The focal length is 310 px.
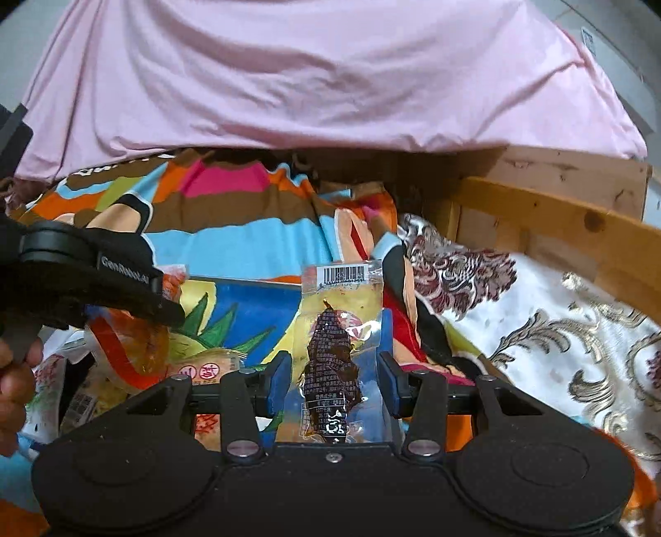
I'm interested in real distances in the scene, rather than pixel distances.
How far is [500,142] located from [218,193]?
1.495 feet

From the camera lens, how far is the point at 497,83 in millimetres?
392

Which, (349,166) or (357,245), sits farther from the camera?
(349,166)

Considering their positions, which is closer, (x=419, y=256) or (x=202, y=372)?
(x=202, y=372)

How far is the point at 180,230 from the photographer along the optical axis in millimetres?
377

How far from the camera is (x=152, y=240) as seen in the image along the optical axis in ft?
1.190

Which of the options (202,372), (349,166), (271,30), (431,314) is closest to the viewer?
(202,372)

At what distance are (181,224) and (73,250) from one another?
0.311 metres

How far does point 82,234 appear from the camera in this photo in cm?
9.9

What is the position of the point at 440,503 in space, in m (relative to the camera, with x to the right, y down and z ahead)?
(0.018, 0.037, 0.040)

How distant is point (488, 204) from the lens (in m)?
0.449

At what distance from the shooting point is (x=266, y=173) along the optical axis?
46.4 cm

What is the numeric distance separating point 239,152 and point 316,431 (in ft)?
1.634

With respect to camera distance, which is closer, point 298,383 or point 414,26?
point 298,383

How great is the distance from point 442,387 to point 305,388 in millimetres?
67

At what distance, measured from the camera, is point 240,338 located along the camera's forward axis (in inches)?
11.43

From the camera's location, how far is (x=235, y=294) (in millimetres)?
320

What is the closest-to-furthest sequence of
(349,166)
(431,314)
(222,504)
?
(222,504) < (431,314) < (349,166)

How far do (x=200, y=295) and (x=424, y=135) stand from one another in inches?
16.22

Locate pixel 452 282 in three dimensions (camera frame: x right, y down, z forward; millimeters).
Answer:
(141, -3, 352)

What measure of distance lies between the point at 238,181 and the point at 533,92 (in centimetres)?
53.9

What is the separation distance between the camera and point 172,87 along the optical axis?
18.22 inches

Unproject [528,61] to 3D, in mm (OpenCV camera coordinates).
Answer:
(353, -408, 366)
